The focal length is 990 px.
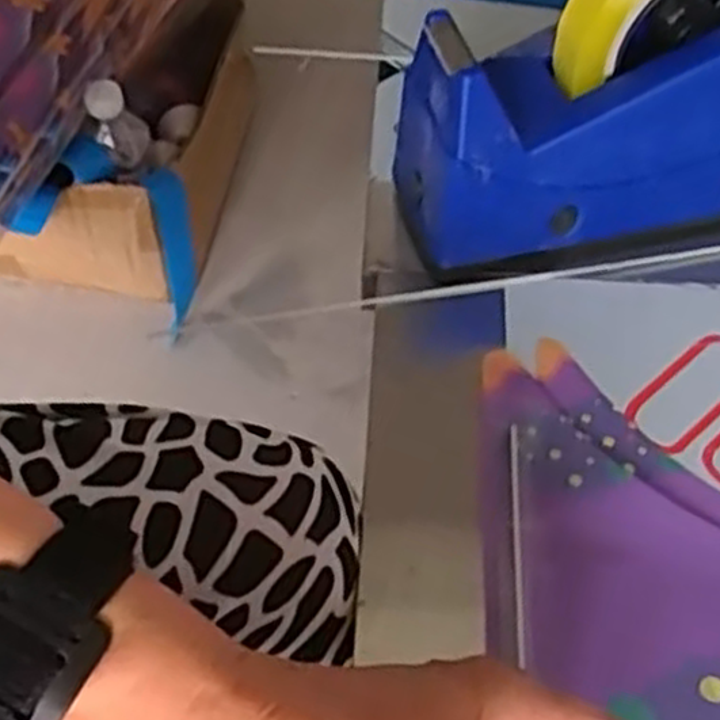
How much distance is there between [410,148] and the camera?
1.442ft

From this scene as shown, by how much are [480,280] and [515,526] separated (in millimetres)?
120

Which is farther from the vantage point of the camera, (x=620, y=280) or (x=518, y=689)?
(x=620, y=280)

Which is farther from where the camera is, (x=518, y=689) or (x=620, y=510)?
(x=620, y=510)

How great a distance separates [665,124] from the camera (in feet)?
1.323

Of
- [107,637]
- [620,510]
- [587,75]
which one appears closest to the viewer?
[107,637]

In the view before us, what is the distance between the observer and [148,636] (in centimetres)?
24.6

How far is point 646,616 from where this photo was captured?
0.345 meters

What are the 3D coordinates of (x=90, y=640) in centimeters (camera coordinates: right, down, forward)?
(-6.5, 6.8, 24.4)

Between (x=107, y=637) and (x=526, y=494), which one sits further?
(x=526, y=494)

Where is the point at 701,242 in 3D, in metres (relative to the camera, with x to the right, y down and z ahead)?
(0.156, -0.053, 0.449)

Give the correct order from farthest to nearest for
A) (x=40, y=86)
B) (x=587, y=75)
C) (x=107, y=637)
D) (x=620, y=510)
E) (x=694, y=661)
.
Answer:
(x=40, y=86), (x=587, y=75), (x=620, y=510), (x=694, y=661), (x=107, y=637)

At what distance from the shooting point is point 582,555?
1.177 ft

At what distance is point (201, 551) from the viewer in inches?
12.57

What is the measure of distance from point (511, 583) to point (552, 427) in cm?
6.7

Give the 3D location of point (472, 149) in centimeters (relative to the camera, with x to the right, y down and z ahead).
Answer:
(4.4, -8.2, 38.7)

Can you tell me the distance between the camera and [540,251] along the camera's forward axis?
441mm

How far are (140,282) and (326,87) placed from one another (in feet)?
1.379

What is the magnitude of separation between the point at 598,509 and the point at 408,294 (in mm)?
125

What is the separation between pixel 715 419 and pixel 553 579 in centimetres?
10.0

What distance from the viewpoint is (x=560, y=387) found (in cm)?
40.2

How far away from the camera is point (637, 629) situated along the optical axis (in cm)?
34.3

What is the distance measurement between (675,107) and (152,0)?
2.228 feet
